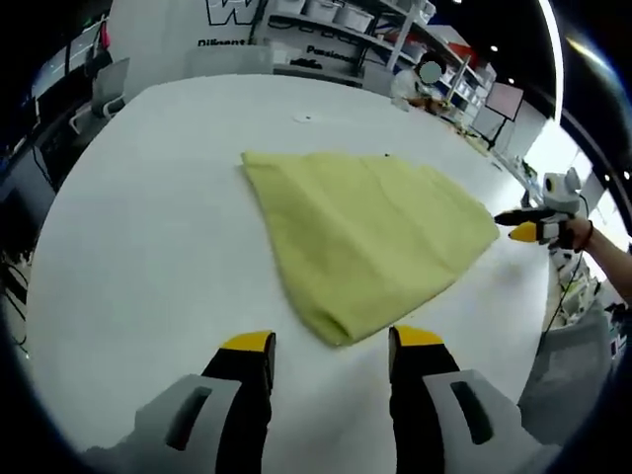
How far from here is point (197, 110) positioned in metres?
0.317

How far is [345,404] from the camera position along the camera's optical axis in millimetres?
104

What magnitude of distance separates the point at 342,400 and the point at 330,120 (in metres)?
0.454

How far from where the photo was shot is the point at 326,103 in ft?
1.635

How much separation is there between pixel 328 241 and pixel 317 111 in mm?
390

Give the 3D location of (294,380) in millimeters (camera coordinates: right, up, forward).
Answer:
(-16, -91, 109)

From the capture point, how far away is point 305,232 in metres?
0.173

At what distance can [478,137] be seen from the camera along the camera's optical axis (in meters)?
1.343

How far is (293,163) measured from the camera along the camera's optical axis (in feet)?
0.755

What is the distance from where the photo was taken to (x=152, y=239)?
138 mm

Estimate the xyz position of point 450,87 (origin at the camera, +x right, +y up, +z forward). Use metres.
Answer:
(2.124, 2.436, 2.266)

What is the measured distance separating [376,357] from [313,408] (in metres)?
0.058

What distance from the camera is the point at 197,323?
11.4 centimetres

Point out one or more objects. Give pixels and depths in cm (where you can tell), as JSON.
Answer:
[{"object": "yellow garment", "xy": [365, 232], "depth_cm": 20.4}, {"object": "white worktop", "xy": [138, 227]}]

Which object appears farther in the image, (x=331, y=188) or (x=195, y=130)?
(x=195, y=130)

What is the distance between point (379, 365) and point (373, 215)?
153mm

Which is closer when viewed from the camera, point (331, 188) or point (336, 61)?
point (331, 188)
